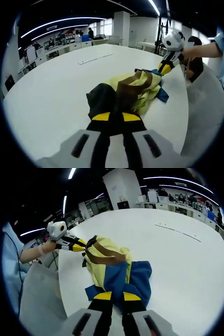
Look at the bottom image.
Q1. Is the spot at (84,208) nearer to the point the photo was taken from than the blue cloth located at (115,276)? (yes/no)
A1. No

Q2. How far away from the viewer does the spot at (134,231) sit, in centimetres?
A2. 35.3 centimetres

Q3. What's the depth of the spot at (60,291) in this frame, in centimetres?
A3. 19.8 centimetres

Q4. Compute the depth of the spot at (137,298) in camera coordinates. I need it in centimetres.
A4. 8.9 centimetres

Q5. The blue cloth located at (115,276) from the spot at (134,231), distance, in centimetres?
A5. 29.1 centimetres

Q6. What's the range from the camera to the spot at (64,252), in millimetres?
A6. 452 millimetres

